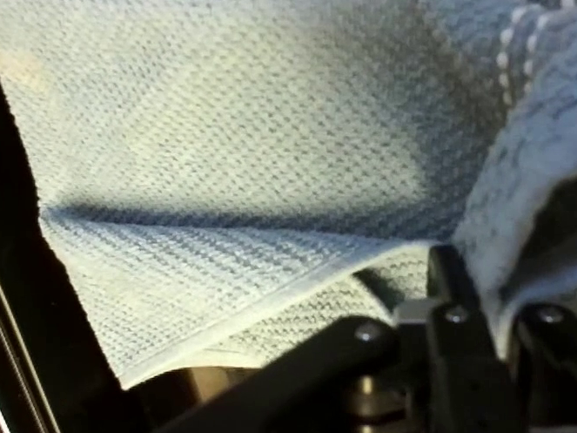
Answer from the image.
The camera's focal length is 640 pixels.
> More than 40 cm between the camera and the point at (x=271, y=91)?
no
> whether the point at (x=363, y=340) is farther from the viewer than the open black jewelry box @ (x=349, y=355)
open black jewelry box not visible
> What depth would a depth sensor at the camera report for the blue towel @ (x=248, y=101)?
22.3 cm
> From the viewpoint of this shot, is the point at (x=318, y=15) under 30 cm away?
yes
